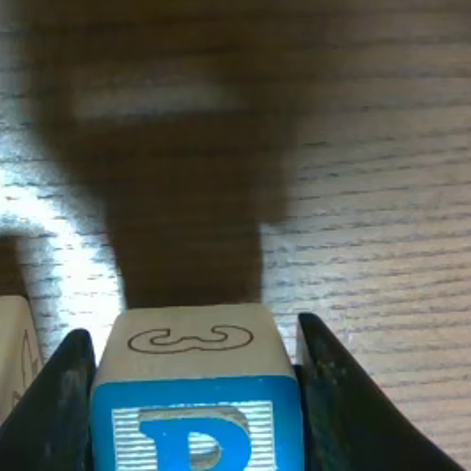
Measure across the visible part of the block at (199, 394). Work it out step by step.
True size ≈ 3.0 cm
Edges: (92, 394), (298, 394)
Size in pixels = 298 − 92 = 206 px
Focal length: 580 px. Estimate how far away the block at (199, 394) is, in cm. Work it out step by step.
Depth = focal length × true size ÷ size in pixels = 580 × 3.0 ÷ 206 = 8.4 cm
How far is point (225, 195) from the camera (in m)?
0.108
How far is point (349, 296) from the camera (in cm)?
11.9
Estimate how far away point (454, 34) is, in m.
0.099
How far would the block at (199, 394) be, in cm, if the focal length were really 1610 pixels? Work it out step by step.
Depth = focal length × true size ÷ size in pixels = 1610 × 3.0 ÷ 206 = 23.4 cm
